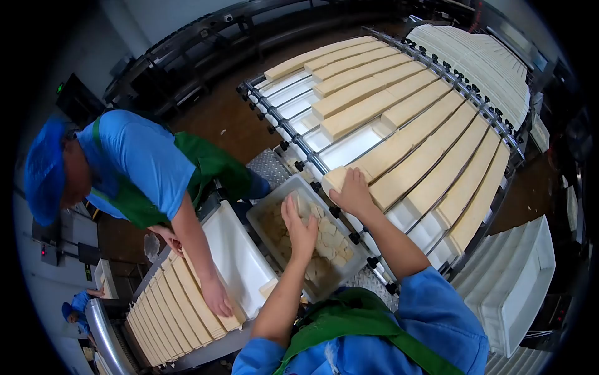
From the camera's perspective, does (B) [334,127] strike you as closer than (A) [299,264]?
No

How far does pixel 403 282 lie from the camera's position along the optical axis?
13.15 inches

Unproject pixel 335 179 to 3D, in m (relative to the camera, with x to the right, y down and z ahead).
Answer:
(0.078, -0.041, 0.492)

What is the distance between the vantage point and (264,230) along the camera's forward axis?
3.872 ft

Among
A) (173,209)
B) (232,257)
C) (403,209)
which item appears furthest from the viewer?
(232,257)

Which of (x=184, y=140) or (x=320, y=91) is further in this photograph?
(x=320, y=91)

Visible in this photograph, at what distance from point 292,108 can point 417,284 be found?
0.73 m

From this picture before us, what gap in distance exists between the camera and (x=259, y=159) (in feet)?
5.68

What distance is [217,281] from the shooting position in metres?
0.48

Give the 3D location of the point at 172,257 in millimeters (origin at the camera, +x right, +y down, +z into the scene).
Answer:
(-545, 253, 616)

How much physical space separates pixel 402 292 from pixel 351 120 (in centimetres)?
54.4

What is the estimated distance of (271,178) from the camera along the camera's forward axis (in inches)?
66.68

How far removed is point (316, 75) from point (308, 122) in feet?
0.88

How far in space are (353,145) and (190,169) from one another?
523 millimetres

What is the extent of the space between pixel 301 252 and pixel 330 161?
32.4cm

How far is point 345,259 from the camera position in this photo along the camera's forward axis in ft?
3.52

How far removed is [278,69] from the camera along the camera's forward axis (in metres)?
0.78

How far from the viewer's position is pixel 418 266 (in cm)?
32.5

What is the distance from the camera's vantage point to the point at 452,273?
45.8 cm

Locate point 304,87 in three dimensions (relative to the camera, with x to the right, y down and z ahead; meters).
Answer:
(-0.007, -0.504, 0.792)

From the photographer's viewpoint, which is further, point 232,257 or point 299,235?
point 232,257

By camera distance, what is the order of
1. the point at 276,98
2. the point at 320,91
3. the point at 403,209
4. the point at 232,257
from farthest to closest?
1. the point at 276,98
2. the point at 320,91
3. the point at 232,257
4. the point at 403,209

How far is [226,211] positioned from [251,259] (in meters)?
0.20
